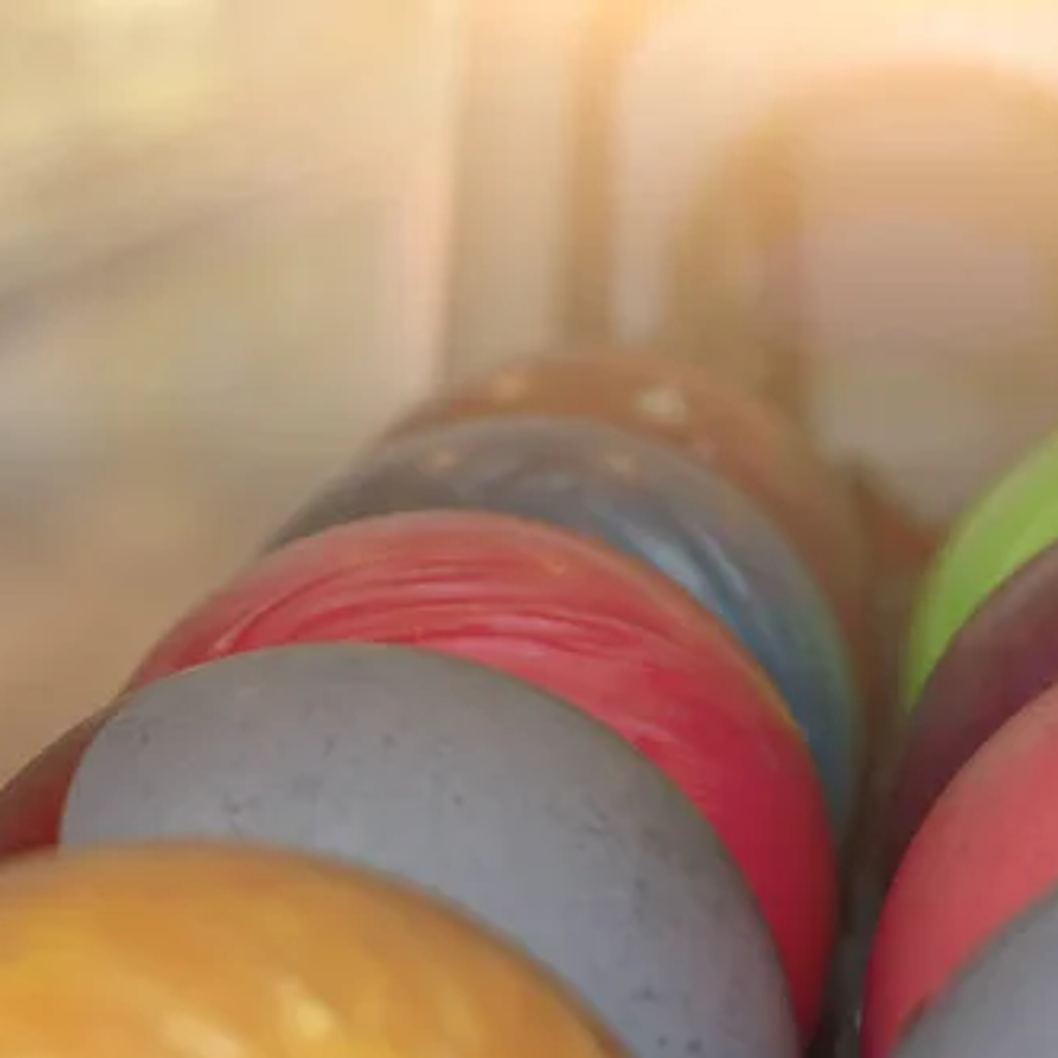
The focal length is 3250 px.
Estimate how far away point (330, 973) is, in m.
0.68
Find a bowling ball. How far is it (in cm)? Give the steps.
Position in the image: (477, 851)
Edge pixels: (139, 692), (797, 1037)
Size in pixels = sqrt((797 - 139)^2 + (1037 - 692)^2) = 743 px
Real size: about 18.4 cm
Depth = focal length * real size / size in pixels = 3250 * 18.4 / 743 = 80.5 cm
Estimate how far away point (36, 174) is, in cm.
125.9
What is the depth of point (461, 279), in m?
1.49
